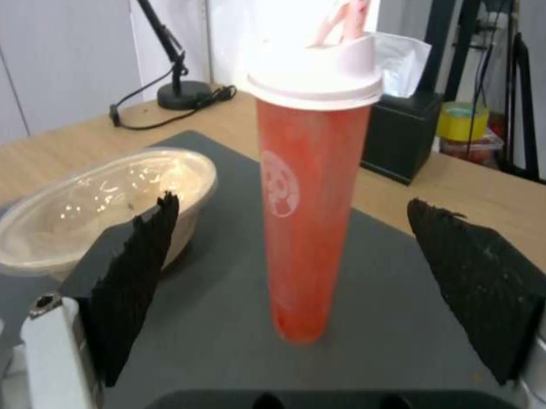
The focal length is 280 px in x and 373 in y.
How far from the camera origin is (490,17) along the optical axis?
1.566 meters

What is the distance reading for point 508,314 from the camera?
0.255 feet

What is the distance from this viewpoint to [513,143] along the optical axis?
74.03 inches

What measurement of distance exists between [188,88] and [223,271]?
54.7 cm

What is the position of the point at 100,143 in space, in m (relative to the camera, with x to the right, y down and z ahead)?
(-0.347, -0.092, 0.564)

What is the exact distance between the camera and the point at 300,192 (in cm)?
18.1

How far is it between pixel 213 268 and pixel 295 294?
0.426ft

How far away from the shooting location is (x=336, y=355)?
0.249 m

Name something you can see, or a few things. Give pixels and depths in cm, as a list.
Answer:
- red drink cup (310,212): 18.7 cm
- white lid (315,77): 15.6 cm

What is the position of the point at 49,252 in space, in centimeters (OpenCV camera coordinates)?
(-21.0, 3.4, 26.3)

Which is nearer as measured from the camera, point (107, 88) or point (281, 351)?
point (281, 351)

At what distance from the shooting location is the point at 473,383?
231mm

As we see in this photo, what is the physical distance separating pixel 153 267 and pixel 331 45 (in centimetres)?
13.2

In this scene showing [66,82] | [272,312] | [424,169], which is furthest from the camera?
[66,82]

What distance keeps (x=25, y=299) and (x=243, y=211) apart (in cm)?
25.0

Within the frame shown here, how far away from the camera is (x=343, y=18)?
0.513 feet

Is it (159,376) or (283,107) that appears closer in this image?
(283,107)

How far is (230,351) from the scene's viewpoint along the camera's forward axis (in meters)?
0.251
